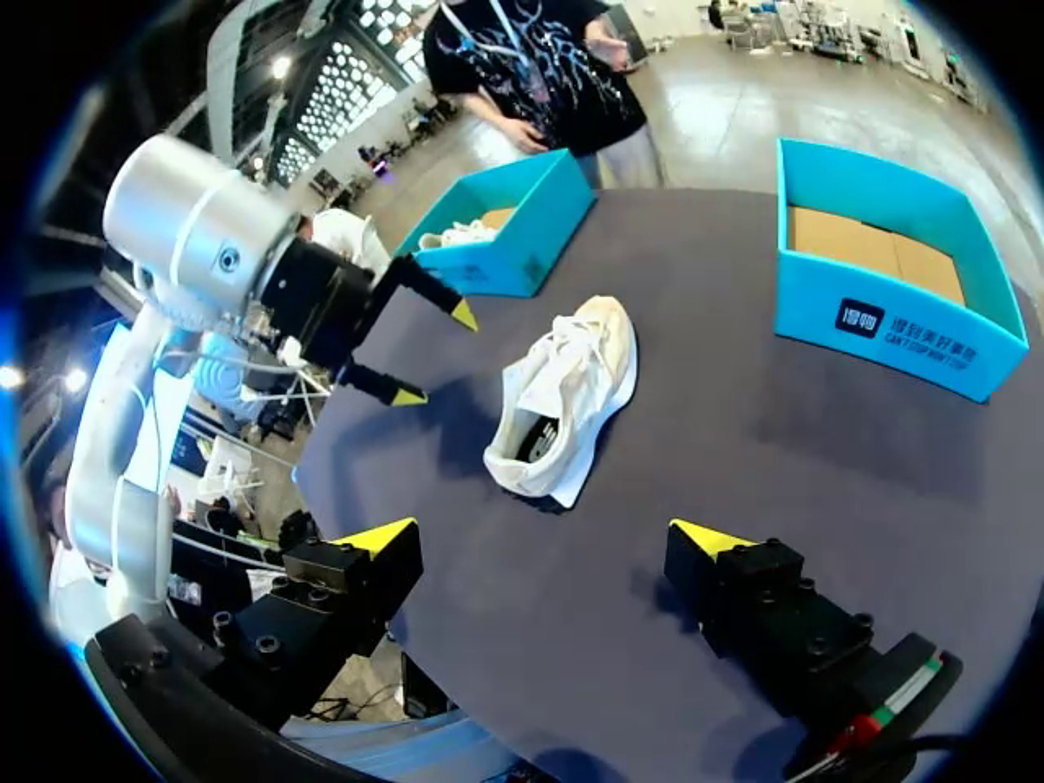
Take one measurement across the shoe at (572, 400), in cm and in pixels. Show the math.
Real span: about 13.2 cm
Edge pixels: (508, 366), (607, 419)
Span in the image = sqrt((607 - 508)^2 + (419 - 366)^2) = 112 px
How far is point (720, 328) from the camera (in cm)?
40.6
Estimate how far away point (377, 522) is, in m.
0.555
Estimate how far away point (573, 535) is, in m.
0.387
